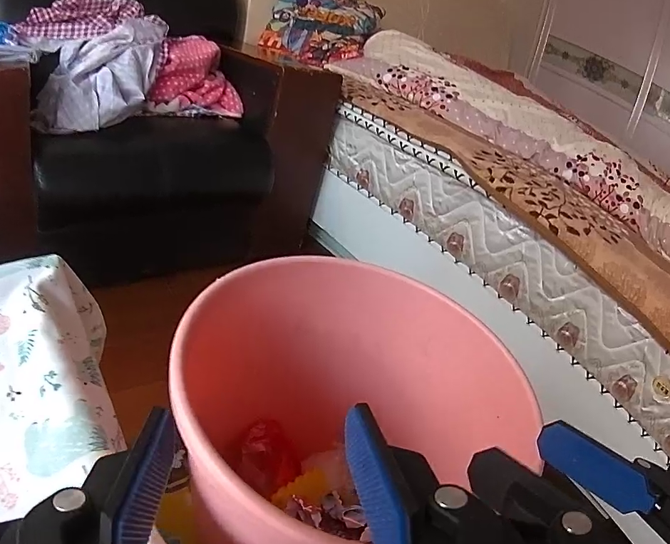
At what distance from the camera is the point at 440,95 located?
1.132 m

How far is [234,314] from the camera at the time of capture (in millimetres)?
275

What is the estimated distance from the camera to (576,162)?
3.058 feet

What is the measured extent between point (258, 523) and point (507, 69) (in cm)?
293.3

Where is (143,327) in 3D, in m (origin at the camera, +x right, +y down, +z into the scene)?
(-0.416, 0.118, 0.891)

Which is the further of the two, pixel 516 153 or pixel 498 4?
pixel 498 4

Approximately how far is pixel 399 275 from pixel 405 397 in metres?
0.102

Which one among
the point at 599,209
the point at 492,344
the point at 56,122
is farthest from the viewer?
the point at 599,209

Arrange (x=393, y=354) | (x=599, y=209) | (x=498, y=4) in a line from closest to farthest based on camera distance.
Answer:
(x=393, y=354)
(x=599, y=209)
(x=498, y=4)

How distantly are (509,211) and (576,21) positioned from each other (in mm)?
2679

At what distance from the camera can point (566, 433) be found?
159 mm

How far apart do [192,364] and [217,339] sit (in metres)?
0.040

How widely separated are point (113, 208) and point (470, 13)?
212.3 cm

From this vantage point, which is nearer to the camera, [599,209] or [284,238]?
[599,209]

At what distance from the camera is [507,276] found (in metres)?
0.836

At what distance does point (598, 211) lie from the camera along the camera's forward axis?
830mm

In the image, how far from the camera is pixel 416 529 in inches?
2.87

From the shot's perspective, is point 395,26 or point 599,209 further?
point 395,26

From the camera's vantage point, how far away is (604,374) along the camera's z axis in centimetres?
69.1

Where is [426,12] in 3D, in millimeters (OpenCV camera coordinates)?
(479, -1229, 1802)

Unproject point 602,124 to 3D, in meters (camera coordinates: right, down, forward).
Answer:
(1.846, -1.008, 2.463)

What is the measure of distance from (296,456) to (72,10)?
48.56 inches

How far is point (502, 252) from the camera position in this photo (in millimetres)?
835
